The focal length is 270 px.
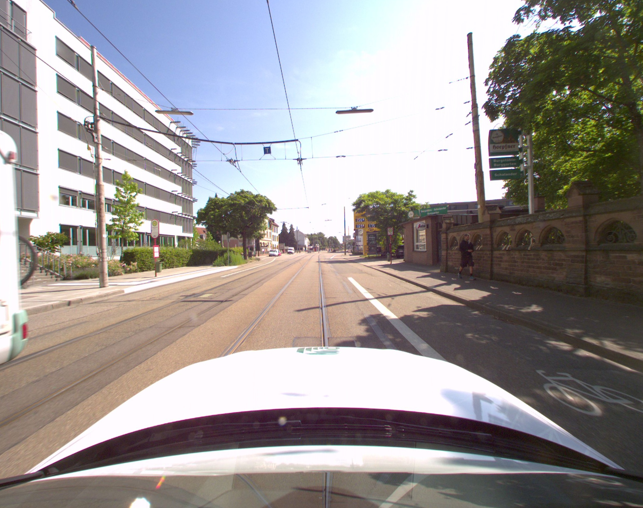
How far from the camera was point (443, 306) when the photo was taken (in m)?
7.14

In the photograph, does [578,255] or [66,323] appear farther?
[578,255]

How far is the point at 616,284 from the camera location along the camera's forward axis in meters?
6.10

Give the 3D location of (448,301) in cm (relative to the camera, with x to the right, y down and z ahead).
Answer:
(372, 136, 793)

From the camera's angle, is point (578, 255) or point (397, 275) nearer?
point (578, 255)

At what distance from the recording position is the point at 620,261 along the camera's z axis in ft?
19.7

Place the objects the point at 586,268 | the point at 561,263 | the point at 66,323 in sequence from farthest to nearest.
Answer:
1. the point at 561,263
2. the point at 586,268
3. the point at 66,323

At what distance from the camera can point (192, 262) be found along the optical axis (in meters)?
27.9

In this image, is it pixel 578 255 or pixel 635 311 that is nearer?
pixel 635 311

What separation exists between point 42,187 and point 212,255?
104 feet

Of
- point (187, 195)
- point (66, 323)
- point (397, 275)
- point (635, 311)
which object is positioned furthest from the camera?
point (187, 195)

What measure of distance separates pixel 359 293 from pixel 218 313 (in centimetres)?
460

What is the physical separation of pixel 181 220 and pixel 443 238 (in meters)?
39.5

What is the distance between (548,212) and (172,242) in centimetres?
4237

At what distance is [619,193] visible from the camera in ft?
26.9

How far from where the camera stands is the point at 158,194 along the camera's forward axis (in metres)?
35.2

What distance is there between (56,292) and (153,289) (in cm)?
1083

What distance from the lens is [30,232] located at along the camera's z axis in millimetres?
2967

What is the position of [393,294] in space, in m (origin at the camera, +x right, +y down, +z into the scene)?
(2.39, 1.33, 9.01)

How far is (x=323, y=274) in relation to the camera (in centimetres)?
1637

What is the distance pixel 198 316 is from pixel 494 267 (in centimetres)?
1031

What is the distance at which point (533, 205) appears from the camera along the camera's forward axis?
9.14 m

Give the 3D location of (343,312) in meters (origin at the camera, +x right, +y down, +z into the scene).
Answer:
(0.52, 1.37, 6.43)
